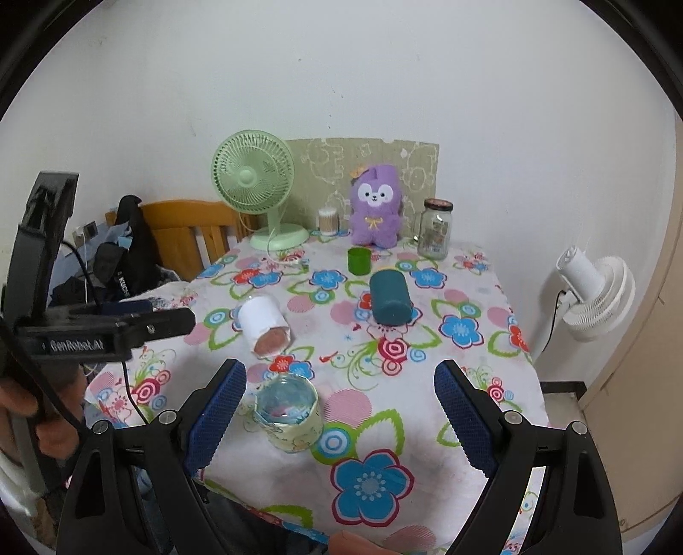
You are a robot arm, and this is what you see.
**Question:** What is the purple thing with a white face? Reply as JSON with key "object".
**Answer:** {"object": "plush toy"}

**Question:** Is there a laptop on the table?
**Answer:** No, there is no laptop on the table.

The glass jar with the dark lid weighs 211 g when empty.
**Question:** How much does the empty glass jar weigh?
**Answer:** 211 g

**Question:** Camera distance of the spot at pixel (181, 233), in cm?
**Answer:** 89.5

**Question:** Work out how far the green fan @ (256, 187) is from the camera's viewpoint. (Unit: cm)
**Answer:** 55.8

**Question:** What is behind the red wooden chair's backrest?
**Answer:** The wooden chair is orange-brown rather than red, and a pale wall is behind its backrest.

